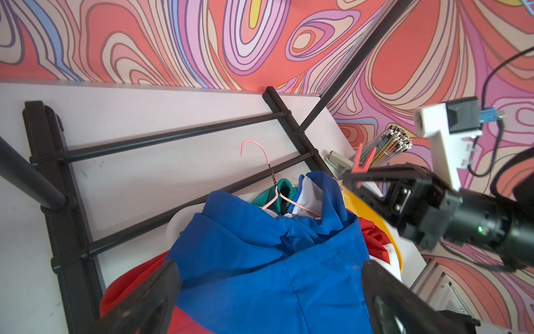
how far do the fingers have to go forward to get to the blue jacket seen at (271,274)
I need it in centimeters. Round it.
7
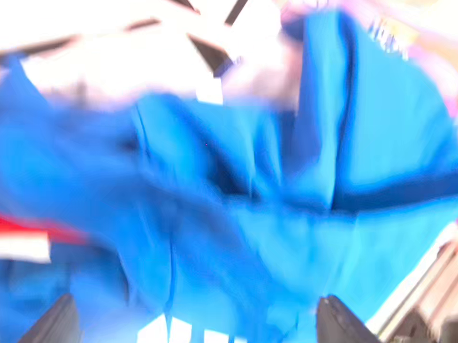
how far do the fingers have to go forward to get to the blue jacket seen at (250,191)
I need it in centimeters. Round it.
6
